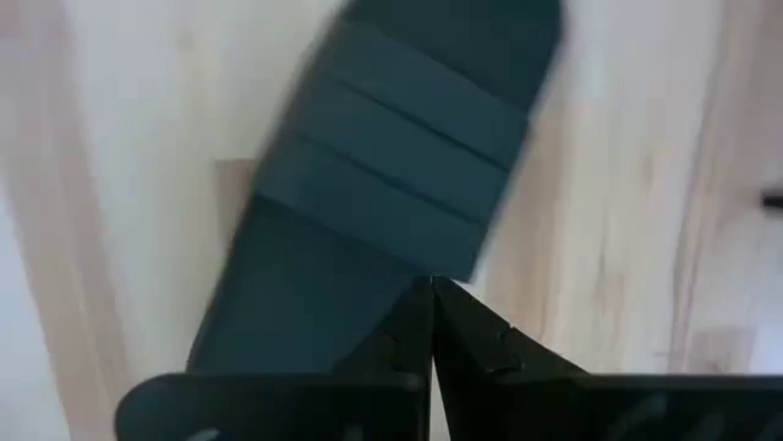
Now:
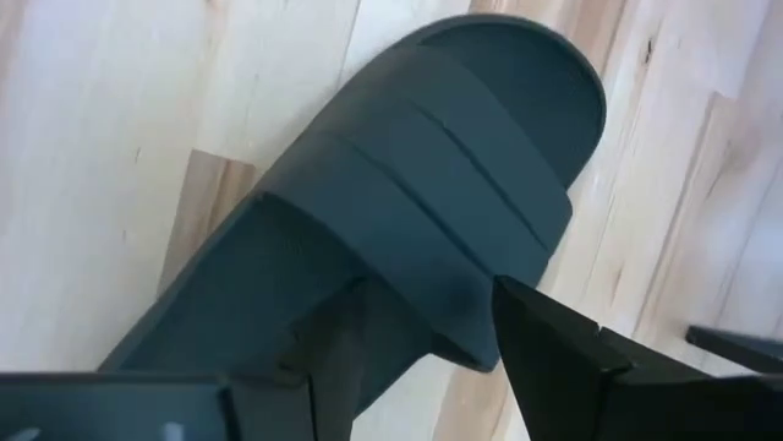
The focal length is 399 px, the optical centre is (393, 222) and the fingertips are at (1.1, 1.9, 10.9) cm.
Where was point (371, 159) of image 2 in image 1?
[317, 139]
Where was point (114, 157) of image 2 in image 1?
[166, 183]
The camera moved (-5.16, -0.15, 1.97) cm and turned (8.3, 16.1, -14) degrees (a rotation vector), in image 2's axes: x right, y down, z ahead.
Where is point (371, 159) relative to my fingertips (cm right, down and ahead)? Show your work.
Same point in image 1: (317, 139)
Lens distortion: small
Without the rotation = (317, 139) rotated by (-8.3, -16.1, 14) degrees = (213, 162)
Shift in x = 213 - 371 = -158 px
Pixels from centre = 213 - 393 = -180 px
Depth = (focal length × move right - pixels from centre × move ahead) / shift = (399 × (-5.16) - (-180) × 1.97) / (-158) = (-2058.84 - (-354.6)) / (-158) = -1704.24 / (-158) = 10.8 cm
Right of the camera = (x - centre x) × depth / focal length = (371 - 393) × 10.8 / 399 = -0.6 cm
Down from the camera = (y - centre y) × depth / focal length = (159 - 222) × 10.8 / 399 = -1.7 cm
Offset = (right, down, depth) - fingertips = (-0.6, -1.7, 10.8) - (1.1, 1.9, 10.9) = (-1.7, -3.6, -0.1) cm
Between the fingers? no
